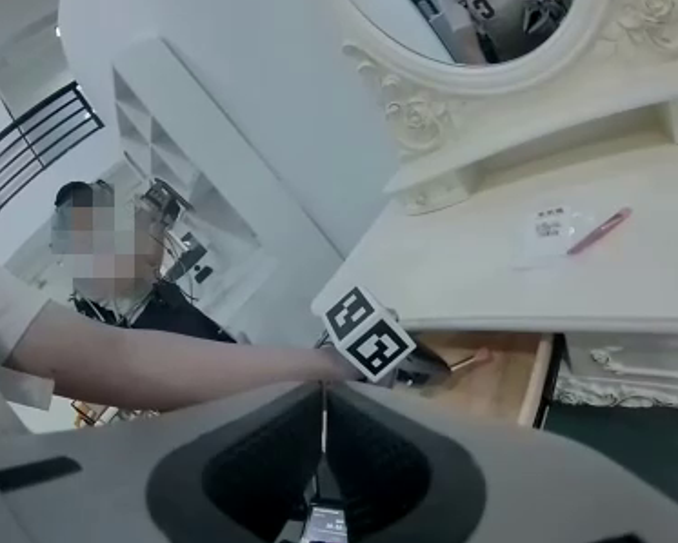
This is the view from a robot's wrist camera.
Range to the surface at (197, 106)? ~94.8 centimetres
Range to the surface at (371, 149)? ~77.0 centimetres
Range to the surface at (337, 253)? ~132.3 centimetres
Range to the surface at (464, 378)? ~41.6 centimetres
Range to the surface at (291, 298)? ~122.1 centimetres
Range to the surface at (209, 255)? ~216.4 centimetres
